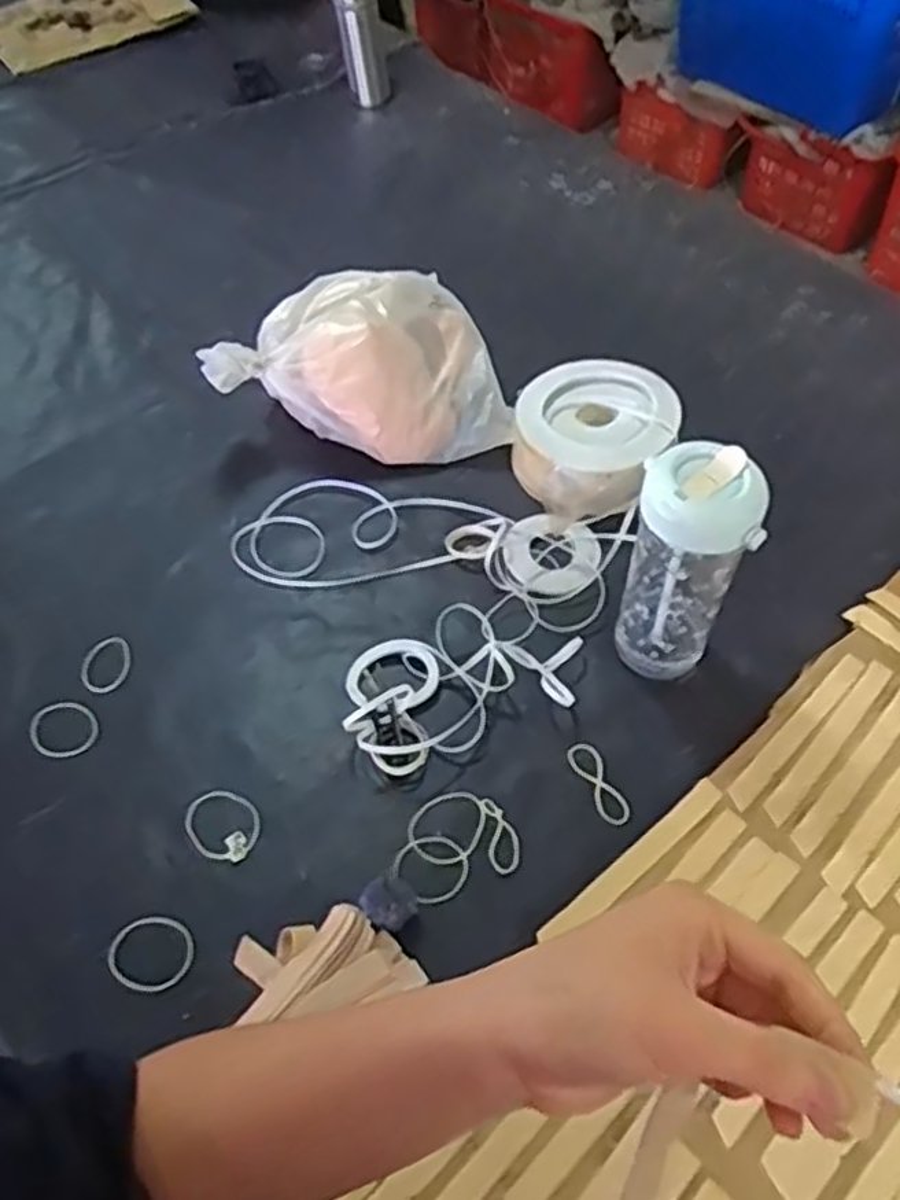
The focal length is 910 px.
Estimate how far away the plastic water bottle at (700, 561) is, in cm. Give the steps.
Opposite edges: (716, 442), (672, 679)
Actual span ≈ 19.4 cm
Span in the image = √((716 − 672)² + (679 − 442)²) = 241 px
Distance from the camera = focal length × actual span / span in the image = 910 × 19.4 / 241 = 73.3 cm
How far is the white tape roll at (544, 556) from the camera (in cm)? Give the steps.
Opposite edges: (501, 554), (602, 554)
Actual span ≈ 9.7 cm
Span in the image = 602 − 501 = 101 px
Distance from the camera = focal length × actual span / span in the image = 910 × 9.7 / 101 = 87.4 cm
